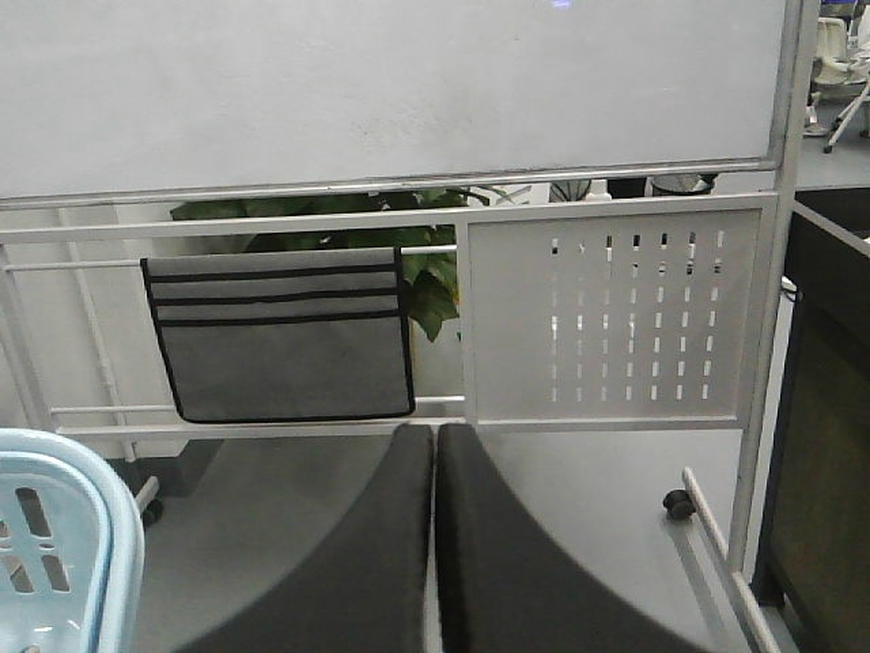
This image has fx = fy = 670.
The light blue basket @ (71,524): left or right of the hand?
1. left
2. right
1
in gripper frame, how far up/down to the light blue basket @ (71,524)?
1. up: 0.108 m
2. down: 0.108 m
2
